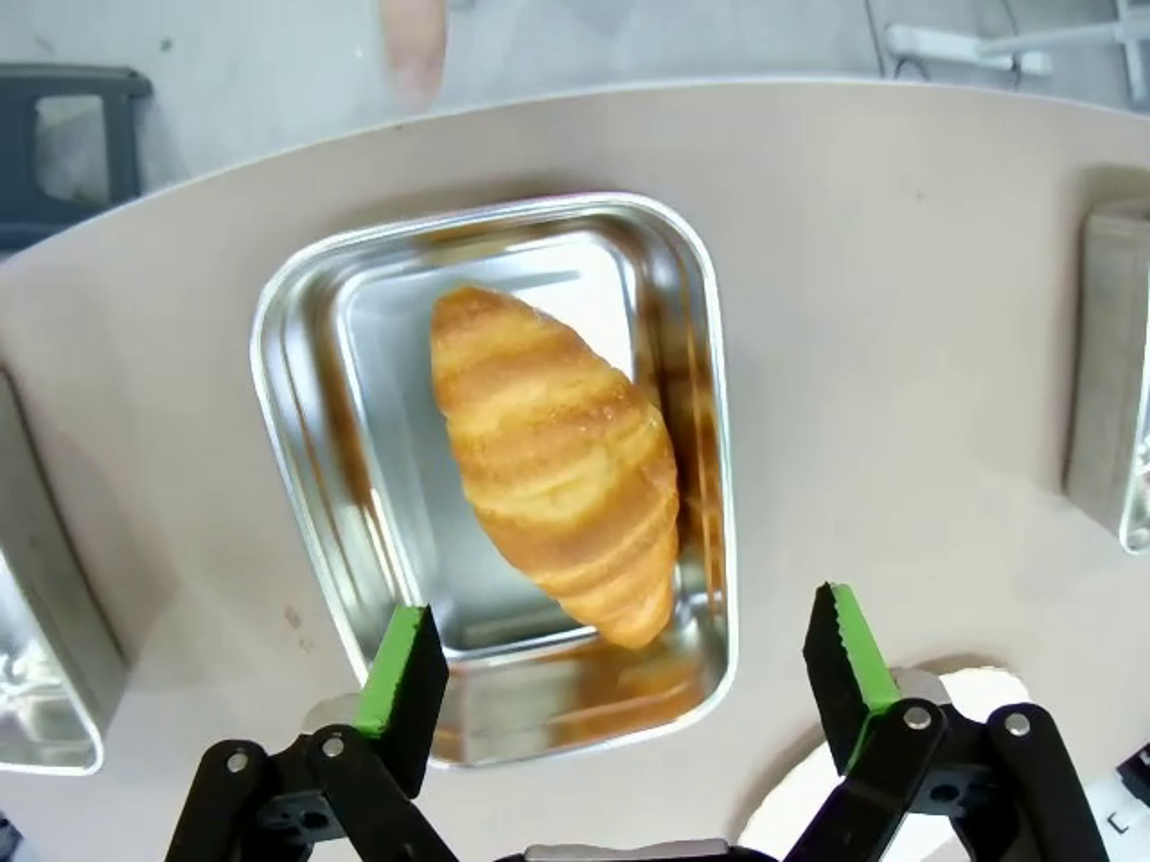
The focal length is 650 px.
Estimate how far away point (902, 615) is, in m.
0.297
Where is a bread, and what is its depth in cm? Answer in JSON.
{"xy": [561, 448], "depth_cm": 18.9}
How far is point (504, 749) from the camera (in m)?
0.222
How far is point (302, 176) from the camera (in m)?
0.193
